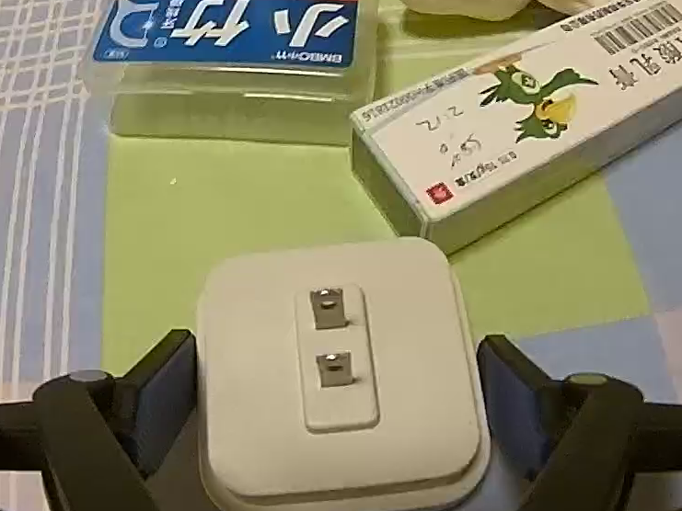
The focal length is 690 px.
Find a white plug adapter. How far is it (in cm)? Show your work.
Location: (340, 382)
Endpoints: (201, 398), (476, 368)
Apparent span = sqrt((476 - 201)^2 + (398 - 368)^2) = 277 px
Real span ≈ 5.6 cm
Distance from the camera = focal length * real span / apparent span = 690 * 5.6 / 277 = 13.9 cm
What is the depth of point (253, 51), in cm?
19.0
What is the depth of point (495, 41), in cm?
23.3
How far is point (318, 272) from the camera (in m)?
0.148
